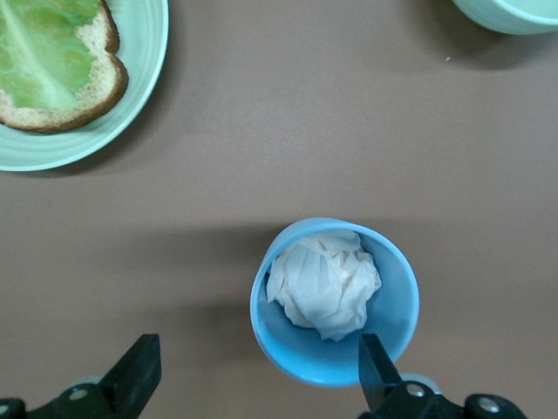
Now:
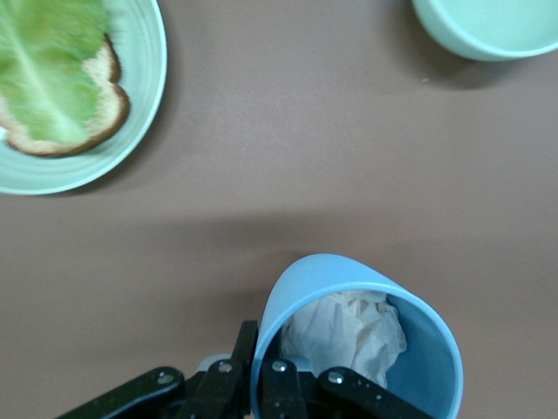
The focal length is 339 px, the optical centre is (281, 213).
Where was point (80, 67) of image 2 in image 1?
[73, 33]
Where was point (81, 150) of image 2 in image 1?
[73, 126]
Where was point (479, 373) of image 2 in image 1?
[505, 383]
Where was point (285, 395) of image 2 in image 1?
on the gripper
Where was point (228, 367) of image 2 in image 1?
on the gripper
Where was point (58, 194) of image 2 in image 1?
[44, 172]
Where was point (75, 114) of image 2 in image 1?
[65, 81]
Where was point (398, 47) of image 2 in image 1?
[418, 23]
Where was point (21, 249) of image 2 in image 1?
[3, 234]
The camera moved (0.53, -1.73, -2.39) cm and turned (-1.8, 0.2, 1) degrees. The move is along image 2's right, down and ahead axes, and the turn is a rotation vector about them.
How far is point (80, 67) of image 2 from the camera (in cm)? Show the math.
Match in image 1: (73, 33)
Lens distortion: small
Corrected for the turn = (73, 33) rotated by (1.8, -0.2, -1) degrees = (64, 22)
Parallax in y = 22 - 67 = -45 px
Pixels from centre = 22 - 213 = -191 px
Depth = (focal length * move down - pixels from centre * move ahead) / parallax = (339 * (-1.73) - (-191) * (-2.39)) / (-45) = (-586.47 - 456.49) / (-45) = -1042.96 / (-45) = 23.2 cm
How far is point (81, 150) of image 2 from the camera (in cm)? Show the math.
Match in image 1: (73, 126)
Lens distortion: small
Corrected for the turn = (73, 126) rotated by (1.8, -0.2, -1) degrees = (68, 118)
Parallax in y = 118 - 150 = -32 px
Pixels from centre = 118 - 213 = -95 px
Depth = (focal length * move down - pixels from centre * move ahead) / parallax = (339 * (-1.73) - (-95) * (-2.39)) / (-32) = (-586.47 - 227.05) / (-32) = -813.52 / (-32) = 25.4 cm
